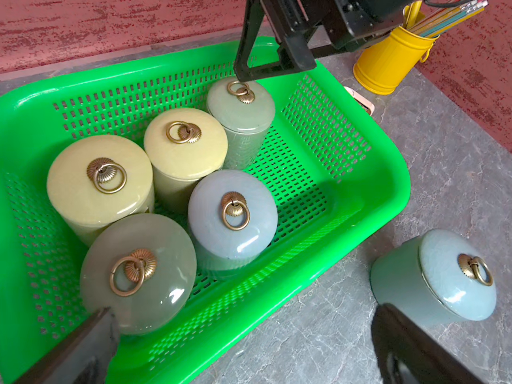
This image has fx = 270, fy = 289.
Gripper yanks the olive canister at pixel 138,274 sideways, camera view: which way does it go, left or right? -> right
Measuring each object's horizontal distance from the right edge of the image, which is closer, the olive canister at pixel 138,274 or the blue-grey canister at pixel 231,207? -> the blue-grey canister
